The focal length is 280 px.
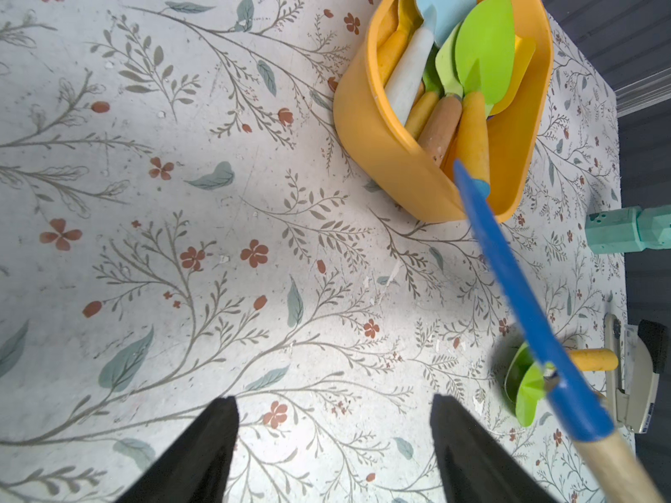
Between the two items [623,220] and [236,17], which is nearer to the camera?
[236,17]

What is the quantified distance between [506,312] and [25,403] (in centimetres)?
37.4

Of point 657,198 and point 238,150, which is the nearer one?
point 238,150

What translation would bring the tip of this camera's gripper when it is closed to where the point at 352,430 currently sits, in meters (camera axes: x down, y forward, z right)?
(0.069, 0.105, 0.014)

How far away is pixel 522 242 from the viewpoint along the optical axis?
1.116 feet

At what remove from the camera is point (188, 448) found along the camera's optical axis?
0.069m

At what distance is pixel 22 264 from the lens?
0.123 metres

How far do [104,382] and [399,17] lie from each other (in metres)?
0.307

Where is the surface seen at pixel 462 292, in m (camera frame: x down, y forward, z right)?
(0.037, 0.275, 0.123)

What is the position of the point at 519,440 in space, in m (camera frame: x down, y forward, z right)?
(0.187, 0.301, 0.195)

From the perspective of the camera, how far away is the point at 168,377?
0.484 feet

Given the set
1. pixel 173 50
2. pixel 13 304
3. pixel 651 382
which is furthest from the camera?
pixel 651 382

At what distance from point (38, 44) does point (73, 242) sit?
0.091 meters

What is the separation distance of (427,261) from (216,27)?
0.227 metres

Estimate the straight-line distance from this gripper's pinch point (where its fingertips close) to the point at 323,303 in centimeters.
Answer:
10.4

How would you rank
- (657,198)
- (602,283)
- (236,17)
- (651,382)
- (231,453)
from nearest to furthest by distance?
1. (231,453)
2. (236,17)
3. (651,382)
4. (602,283)
5. (657,198)

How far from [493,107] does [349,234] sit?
7.49 inches

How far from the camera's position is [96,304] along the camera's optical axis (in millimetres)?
135

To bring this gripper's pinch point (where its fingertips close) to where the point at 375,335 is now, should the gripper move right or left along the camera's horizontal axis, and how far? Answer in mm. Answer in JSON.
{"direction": "right", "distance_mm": 33}

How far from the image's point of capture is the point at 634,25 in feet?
1.545

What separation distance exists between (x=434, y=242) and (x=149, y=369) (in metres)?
0.231

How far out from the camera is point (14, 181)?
124mm

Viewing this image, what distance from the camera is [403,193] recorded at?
207 mm

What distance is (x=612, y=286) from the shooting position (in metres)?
0.470

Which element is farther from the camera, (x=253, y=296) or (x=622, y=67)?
(x=622, y=67)

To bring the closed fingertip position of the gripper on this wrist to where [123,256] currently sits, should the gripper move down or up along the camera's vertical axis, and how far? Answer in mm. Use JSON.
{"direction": "up", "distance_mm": 48}

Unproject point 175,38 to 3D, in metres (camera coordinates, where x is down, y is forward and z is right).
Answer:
(-0.118, 0.163, -0.094)
